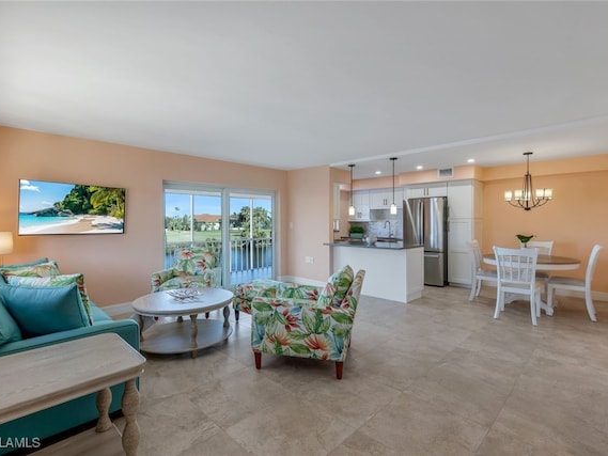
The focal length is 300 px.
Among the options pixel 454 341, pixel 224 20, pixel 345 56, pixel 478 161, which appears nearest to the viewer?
pixel 224 20

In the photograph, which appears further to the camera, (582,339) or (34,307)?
(582,339)

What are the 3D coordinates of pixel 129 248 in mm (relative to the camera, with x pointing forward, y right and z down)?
(4515, -2626, 306)

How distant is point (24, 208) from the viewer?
3.66 metres

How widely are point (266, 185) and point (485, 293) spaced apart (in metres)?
4.84

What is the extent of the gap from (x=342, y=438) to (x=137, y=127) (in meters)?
3.86

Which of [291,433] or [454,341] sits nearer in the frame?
[291,433]

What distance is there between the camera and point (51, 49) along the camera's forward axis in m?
2.04

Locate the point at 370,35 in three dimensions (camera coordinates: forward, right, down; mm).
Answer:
(1879, 424, -1226)

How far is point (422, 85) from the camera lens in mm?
2559

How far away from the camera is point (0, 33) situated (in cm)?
187

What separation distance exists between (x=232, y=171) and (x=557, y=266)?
5423 millimetres

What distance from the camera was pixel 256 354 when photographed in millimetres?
2758

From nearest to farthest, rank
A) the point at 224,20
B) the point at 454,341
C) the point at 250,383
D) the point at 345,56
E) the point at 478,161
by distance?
1. the point at 224,20
2. the point at 345,56
3. the point at 250,383
4. the point at 454,341
5. the point at 478,161

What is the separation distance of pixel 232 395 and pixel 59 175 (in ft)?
12.1

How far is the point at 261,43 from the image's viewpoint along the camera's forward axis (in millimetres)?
1952

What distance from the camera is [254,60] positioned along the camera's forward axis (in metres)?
2.16

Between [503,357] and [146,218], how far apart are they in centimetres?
502

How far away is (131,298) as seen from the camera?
4.53 meters

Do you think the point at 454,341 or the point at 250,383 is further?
the point at 454,341

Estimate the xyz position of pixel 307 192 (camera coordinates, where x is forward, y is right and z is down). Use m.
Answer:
(6.33, 0.07, -0.76)

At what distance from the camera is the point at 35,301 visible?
1844mm

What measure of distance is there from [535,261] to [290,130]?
3.71 m
